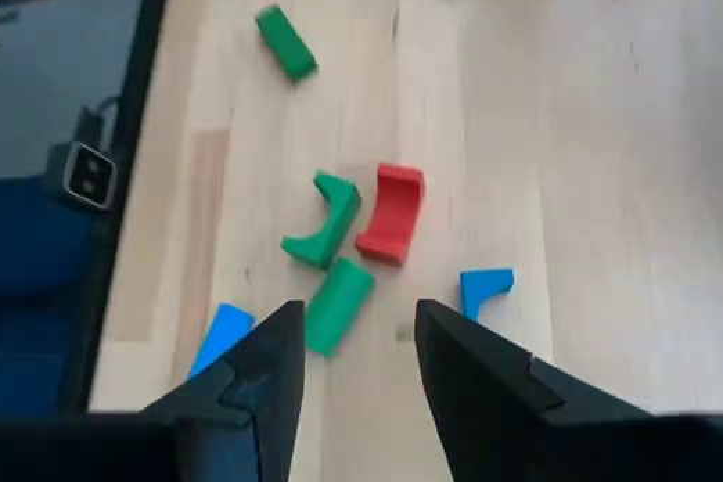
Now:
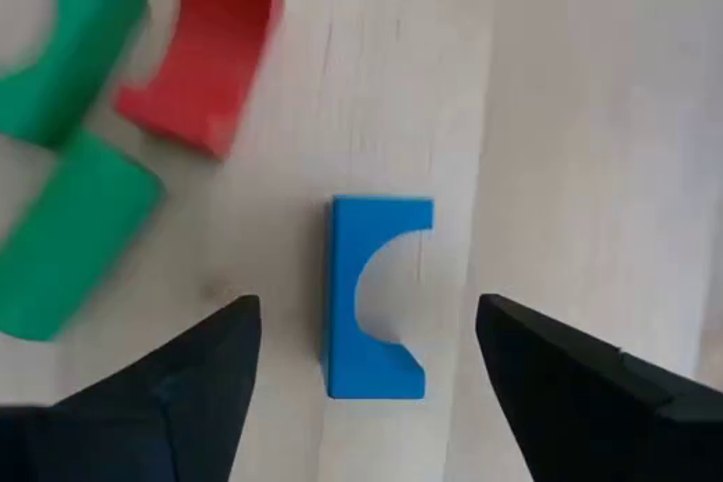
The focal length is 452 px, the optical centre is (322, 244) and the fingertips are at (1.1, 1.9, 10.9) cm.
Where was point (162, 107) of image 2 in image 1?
[373, 241]
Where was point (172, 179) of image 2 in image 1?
[378, 276]
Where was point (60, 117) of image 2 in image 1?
[330, 254]
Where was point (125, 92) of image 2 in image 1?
[358, 236]
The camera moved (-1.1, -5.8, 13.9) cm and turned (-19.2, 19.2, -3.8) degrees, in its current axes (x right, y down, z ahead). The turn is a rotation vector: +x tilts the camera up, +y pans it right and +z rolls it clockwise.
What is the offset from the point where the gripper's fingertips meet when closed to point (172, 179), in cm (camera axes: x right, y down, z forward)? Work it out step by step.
In image 1: (378, 276)
Lens distortion: small
Without the rotation = (378, 276) rotated by (19.2, -19.2, 3.8) degrees = (226, 118)
Parallax in y = 118 - 179 = -61 px
Pixels from centre = 118 - 244 = -126 px
Depth = (focal length * move down - pixels from centre * move ahead) / parallax = (452 * (-5.8) - (-126) * 13.9) / (-61) = (-2621.6 - (-1751.4)) / (-61) = -870.2 / (-61) = 14.3 cm
Right of the camera = (x - centre x) * depth / focal length = (172 - 322) * 14.3 / 452 = -4.7 cm
Down from the camera = (y - centre y) * depth / focal length = (179 - 244) * 14.3 / 452 = -2.1 cm
From the fingertips = (right, down, depth) - fingertips = (-4.7, -2.1, 14.3) - (1.1, 1.9, 10.9) = (-5.8, -4.0, 3.4) cm
Between the fingers? no
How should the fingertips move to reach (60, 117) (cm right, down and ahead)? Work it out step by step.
In image 1: (330, 254)
Lens distortion: small
Without the rotation = (330, 254) rotated by (19.2, -19.2, 3.8) degrees = (173, 88)
Parallax in x = 173 - 60 = 113 px
Pixels from centre = 173 - 322 = -149 px
Depth = (focal length * move right - pixels from centre * move ahead) / parallax = (452 * (-1.1) - (-149) * 13.9) / 113 = (-497.2 - (-2071.1)) / 113 = 1573.9 / 113 = 13.9 cm
Right of the camera ≈ -8.2 cm
Down from the camera ≈ -4.0 cm
From the fingertips = (right, down, depth) - fingertips = (-8.2, -4.0, 13.9) - (1.1, 1.9, 10.9) = (-9.3, -5.9, 3.0) cm
Between the fingers? no
